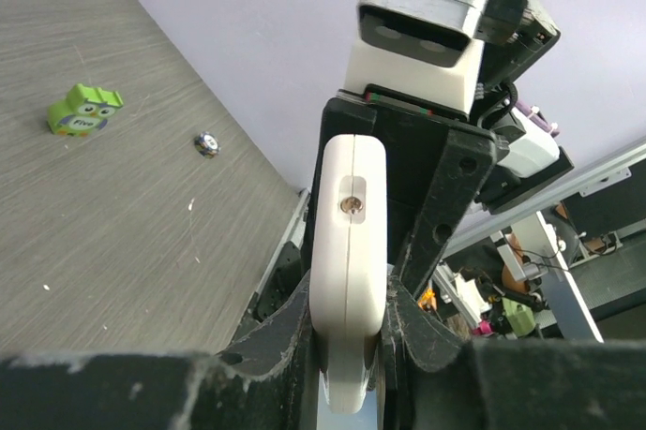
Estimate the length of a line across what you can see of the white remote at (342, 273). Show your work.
Physical span ≈ 1.7 cm
Opposite edges: (310, 272), (386, 275)
Span in the image = √((386 − 310)² + (275 − 272)²) = 76 px
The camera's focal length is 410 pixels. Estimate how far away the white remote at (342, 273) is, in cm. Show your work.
Depth = focal length × physical span / span in the image = 410 × 1.7 / 76 = 9.2 cm
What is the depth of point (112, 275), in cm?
42.0
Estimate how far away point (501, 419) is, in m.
0.030
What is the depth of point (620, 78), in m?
0.754
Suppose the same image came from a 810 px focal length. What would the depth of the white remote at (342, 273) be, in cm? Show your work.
Depth = focal length × physical span / span in the image = 810 × 1.7 / 76 = 18.1 cm
